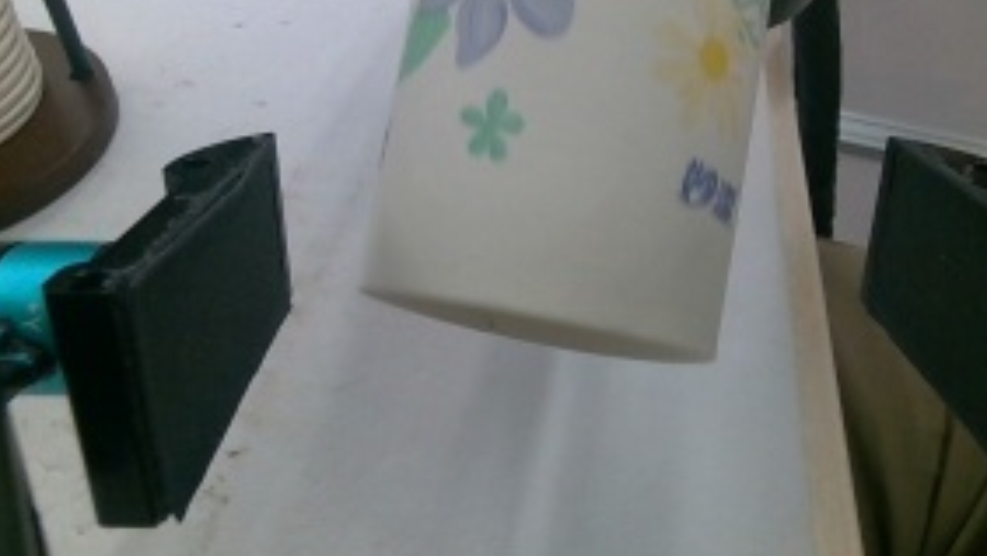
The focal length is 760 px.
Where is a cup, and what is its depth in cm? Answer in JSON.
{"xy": [589, 50], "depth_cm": 9.5}
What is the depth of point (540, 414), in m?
0.202
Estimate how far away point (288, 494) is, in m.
0.184
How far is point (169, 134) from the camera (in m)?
0.273
